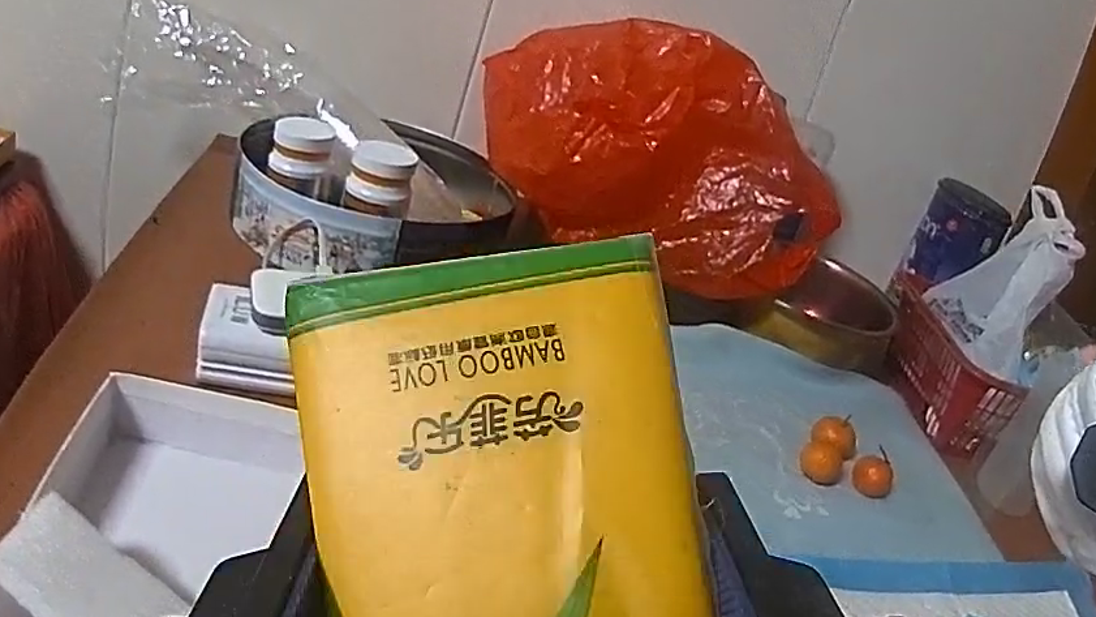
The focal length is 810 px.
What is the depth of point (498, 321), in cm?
9.9
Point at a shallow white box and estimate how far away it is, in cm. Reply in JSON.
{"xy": [187, 475], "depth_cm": 40.8}
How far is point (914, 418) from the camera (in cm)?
72.2
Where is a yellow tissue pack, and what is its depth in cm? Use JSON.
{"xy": [491, 416], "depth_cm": 9.6}
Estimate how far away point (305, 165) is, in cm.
63.2
